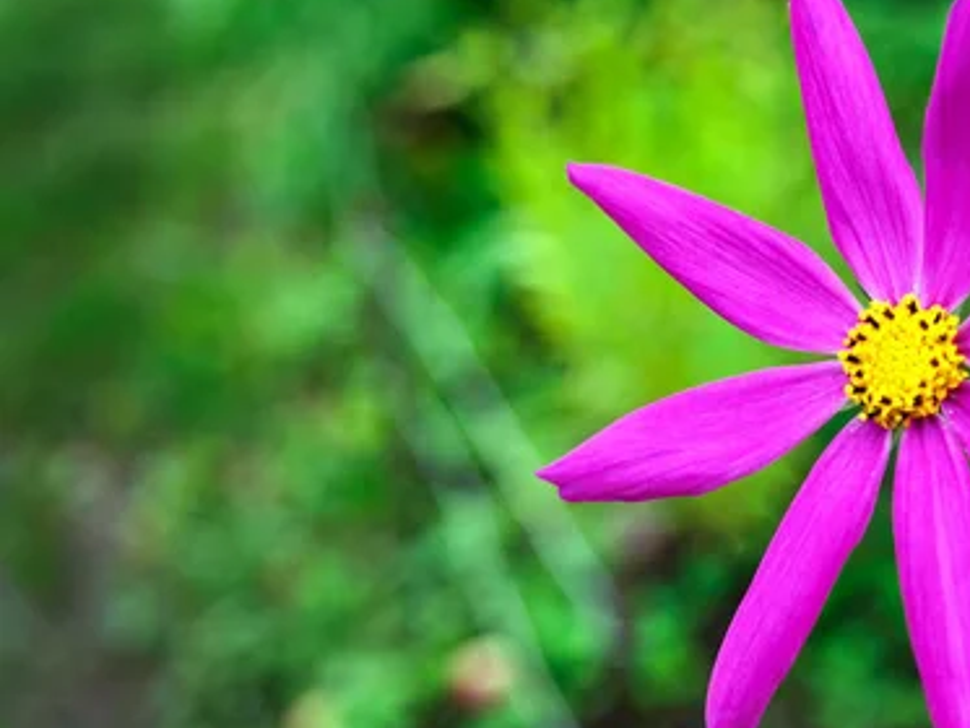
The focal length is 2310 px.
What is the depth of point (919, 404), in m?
0.226
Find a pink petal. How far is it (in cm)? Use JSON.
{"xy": [947, 596], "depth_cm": 20.9}
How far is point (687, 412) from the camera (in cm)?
21.8
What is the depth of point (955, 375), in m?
0.225
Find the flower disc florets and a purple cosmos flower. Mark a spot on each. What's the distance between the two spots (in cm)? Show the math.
Flower disc florets: pixel (903, 360), depth ≈ 22.4 cm
Purple cosmos flower: pixel (906, 354), depth ≈ 22.4 cm
Difference in the image plane ≈ 0.1 cm
Depth difference = 22.4 - 22.4 = 0.0 cm
Distance = sqrt(difference in the image plane^2 + depth difference^2) = sqrt(0.1^2 + 0.0^2) = 0.1 cm
